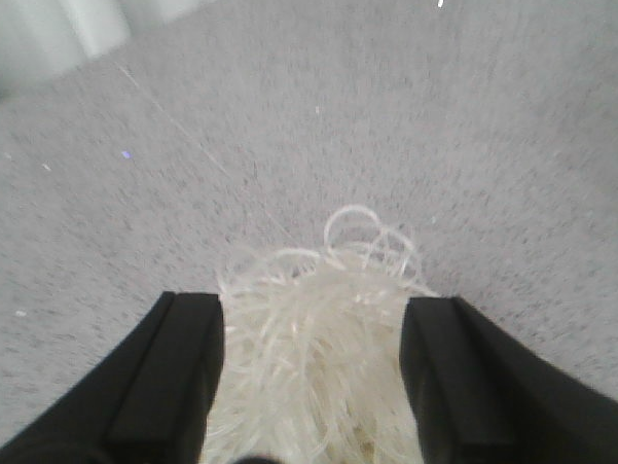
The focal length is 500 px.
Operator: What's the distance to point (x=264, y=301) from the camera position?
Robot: 276 millimeters
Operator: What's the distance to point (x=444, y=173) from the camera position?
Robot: 352 millimeters
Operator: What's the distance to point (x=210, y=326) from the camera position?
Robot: 101 millimeters
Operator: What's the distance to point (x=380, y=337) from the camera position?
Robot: 246 millimeters
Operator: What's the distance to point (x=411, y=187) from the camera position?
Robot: 347 millimeters
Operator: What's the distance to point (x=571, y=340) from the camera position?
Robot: 280 millimeters
